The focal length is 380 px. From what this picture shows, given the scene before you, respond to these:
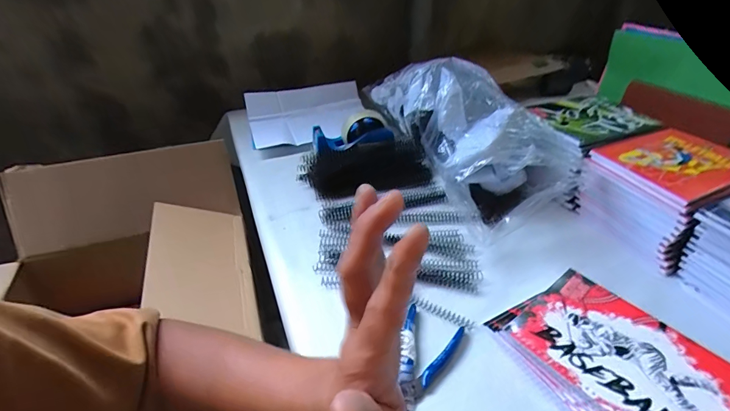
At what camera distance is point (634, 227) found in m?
0.558

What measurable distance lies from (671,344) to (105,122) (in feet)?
4.101

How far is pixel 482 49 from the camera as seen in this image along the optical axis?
1.352m

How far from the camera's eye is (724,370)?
1.220 ft

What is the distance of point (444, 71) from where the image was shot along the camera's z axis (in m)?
0.697

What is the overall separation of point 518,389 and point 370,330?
0.316 meters

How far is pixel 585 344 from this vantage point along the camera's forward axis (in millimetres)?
397

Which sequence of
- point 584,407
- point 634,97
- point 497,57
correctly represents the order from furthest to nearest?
point 497,57, point 634,97, point 584,407

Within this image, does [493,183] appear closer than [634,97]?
Yes

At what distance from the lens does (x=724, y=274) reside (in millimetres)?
479

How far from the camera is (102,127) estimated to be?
39.97 inches

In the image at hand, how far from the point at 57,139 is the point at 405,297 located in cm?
117.7

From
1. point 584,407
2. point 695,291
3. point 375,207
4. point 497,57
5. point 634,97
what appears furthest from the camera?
point 497,57

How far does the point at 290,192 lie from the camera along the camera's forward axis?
26.97 inches

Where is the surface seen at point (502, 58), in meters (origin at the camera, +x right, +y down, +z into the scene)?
(0.509, -0.545, 1.391)

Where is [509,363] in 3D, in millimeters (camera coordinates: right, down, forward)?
(165, 180, 430)

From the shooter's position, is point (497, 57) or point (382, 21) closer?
point (382, 21)

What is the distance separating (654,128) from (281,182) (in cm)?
66.5

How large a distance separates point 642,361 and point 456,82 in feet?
1.551

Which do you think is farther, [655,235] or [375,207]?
[655,235]

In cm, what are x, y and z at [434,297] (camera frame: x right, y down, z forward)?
(9.4, 12.4, 50.4)

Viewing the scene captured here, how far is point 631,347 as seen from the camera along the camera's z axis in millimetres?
395

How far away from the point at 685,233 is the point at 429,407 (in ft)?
1.356
